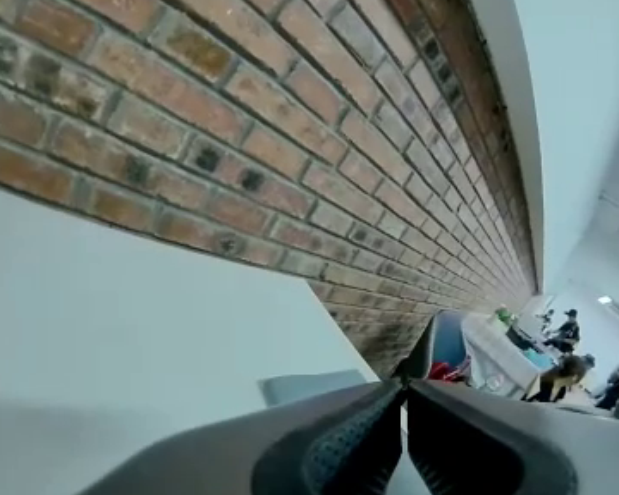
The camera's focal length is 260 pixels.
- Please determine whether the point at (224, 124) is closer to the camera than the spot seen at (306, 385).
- No.
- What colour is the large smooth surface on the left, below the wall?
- White, with a pale blue tint
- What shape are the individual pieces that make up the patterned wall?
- Rectangular
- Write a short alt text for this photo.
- A tilted wide-angle view past a gripper's fingers shows a brick wall, a white surface and people in the background.
